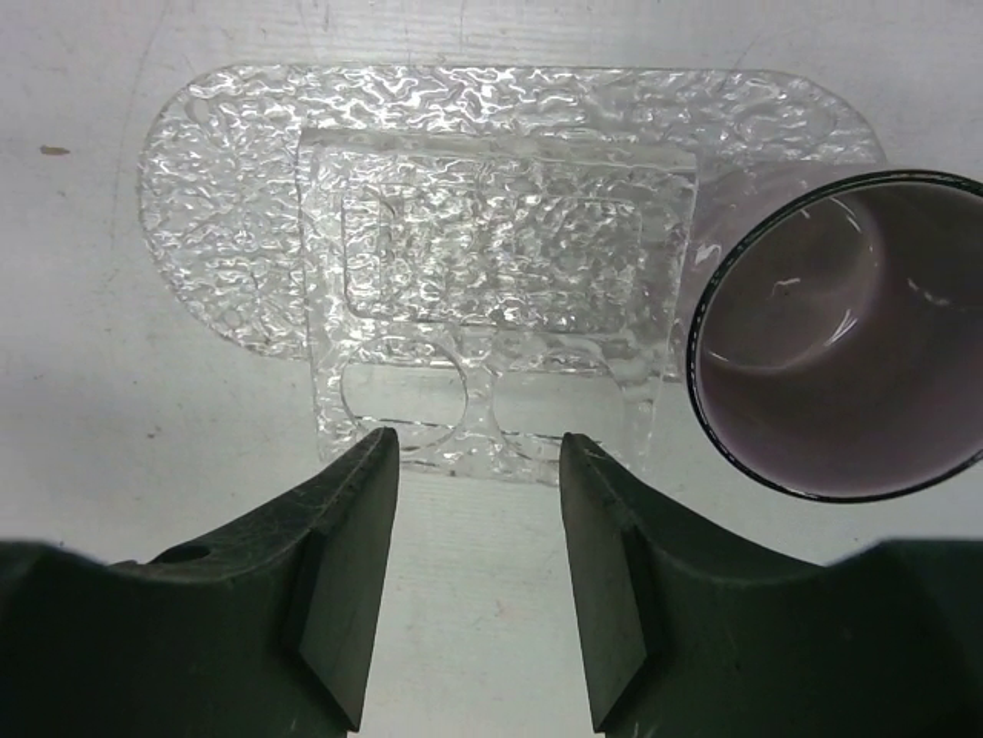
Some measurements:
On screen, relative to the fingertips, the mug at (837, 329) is higher.
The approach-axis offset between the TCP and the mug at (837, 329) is 7 cm.
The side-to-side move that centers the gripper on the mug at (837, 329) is 13 cm to the right.
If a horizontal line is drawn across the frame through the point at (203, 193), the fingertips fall below it.
